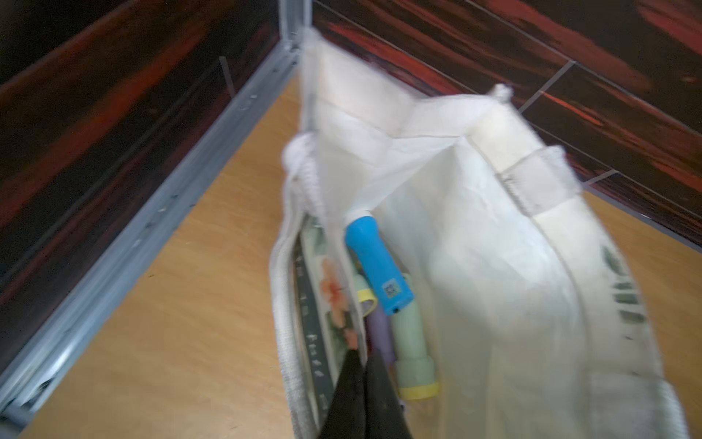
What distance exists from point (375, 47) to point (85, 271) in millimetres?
563

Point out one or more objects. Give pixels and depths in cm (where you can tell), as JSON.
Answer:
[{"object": "metal frame post", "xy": [292, 34], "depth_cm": 47.7}, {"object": "blue flashlight", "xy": [377, 262]}]

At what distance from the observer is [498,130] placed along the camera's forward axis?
0.468ft

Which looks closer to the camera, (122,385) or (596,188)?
(122,385)

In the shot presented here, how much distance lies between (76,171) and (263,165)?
0.194 meters

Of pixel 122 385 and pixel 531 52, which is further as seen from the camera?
pixel 531 52

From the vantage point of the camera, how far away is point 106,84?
25.0 cm

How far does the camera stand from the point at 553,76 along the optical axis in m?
0.400

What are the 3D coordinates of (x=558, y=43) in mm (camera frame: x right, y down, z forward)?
(298, -246, 365)

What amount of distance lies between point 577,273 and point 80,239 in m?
0.493

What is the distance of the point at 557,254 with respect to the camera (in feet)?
0.534

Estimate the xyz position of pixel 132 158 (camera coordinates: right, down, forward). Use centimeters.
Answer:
(-28.8, -7.4, 31.3)

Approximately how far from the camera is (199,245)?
317 mm

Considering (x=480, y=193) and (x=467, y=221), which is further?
(x=467, y=221)

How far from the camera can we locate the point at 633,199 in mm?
533

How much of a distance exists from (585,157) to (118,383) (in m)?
0.799

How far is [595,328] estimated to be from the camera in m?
0.154

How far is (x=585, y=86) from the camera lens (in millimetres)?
395
